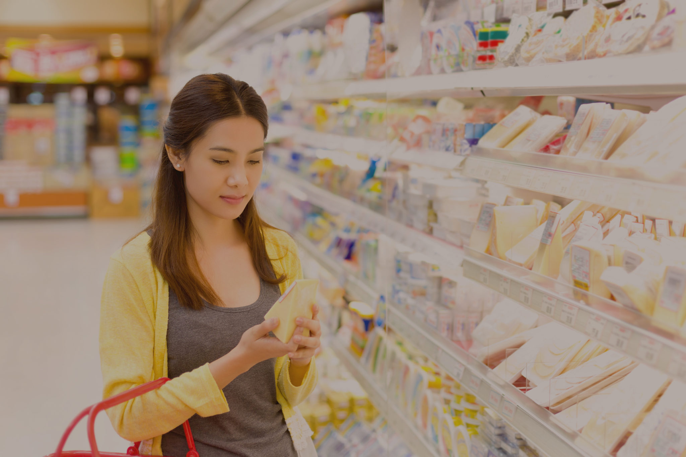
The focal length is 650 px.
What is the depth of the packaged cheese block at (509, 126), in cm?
185.2
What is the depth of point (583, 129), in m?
1.582
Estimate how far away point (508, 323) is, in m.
1.899
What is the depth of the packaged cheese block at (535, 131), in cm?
173.2
